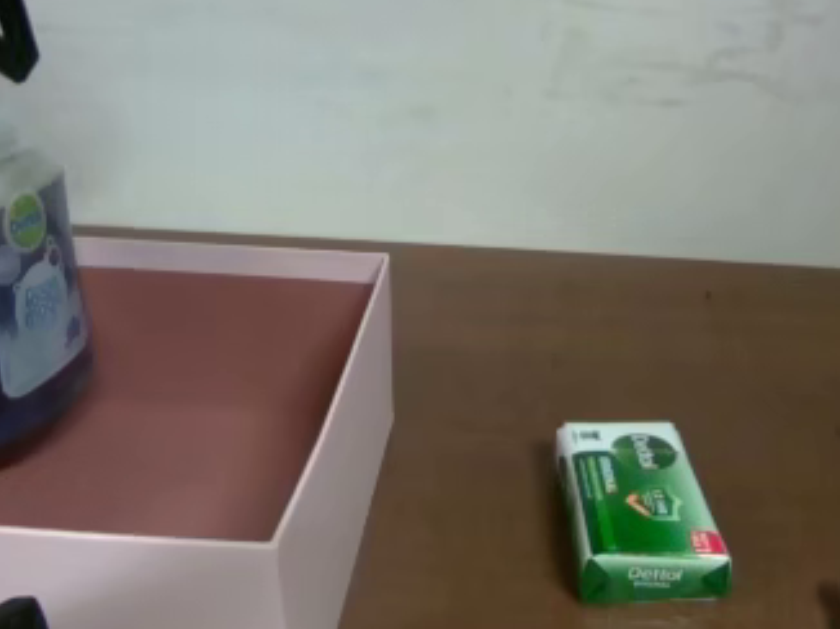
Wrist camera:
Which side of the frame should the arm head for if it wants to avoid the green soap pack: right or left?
Left
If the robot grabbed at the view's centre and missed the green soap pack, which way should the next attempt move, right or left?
Right
